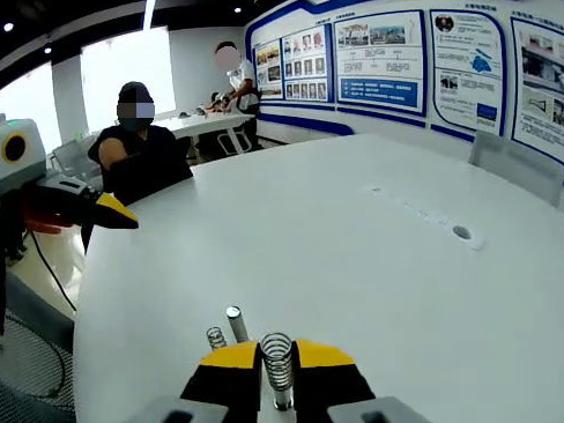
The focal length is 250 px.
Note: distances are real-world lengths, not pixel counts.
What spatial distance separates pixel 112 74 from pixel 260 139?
10.449ft

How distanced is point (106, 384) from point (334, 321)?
24.9cm

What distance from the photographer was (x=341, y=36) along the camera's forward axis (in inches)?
87.98

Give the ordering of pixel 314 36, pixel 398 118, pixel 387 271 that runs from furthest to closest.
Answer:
pixel 314 36, pixel 398 118, pixel 387 271

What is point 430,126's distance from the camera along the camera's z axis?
5.974ft

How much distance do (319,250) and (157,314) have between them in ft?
0.752

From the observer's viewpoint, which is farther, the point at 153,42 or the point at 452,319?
the point at 153,42

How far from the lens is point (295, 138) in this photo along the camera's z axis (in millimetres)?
3702

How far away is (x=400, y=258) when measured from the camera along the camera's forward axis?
308 millimetres

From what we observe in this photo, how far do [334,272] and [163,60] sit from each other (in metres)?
4.792

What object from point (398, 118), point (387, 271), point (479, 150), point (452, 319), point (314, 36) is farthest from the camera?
point (314, 36)

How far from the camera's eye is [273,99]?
3890 millimetres

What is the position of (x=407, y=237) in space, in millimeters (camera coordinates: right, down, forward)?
(199, 39, 350)

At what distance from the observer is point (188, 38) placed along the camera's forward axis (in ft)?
11.478

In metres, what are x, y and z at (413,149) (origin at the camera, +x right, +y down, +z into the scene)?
(0.528, -0.257, 0.864)

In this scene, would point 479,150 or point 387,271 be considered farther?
point 479,150

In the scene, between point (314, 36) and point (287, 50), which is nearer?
point (314, 36)

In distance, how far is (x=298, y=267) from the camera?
306 millimetres

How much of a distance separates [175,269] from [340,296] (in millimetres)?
222

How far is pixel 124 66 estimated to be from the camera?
10.149ft

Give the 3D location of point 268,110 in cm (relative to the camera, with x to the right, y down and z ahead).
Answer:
(-23.0, -180.9, 409.3)

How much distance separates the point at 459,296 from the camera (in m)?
0.231

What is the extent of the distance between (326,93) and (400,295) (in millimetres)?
3065
